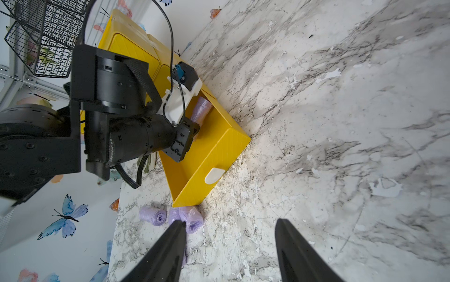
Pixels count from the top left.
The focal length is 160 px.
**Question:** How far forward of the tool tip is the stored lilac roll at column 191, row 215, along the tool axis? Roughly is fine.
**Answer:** About 15cm

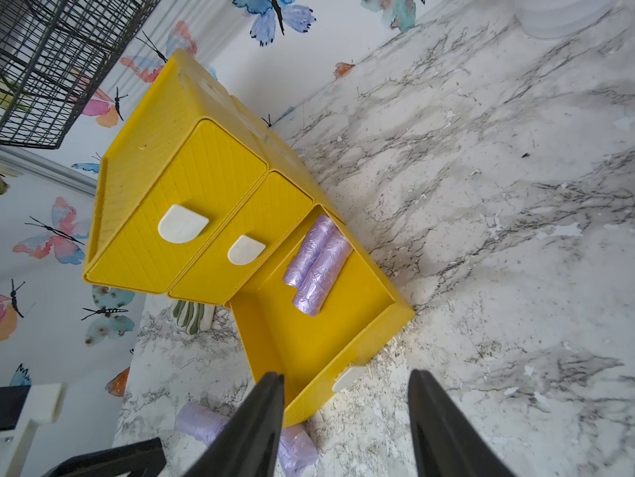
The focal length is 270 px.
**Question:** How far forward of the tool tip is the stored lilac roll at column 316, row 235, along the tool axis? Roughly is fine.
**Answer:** About 26cm

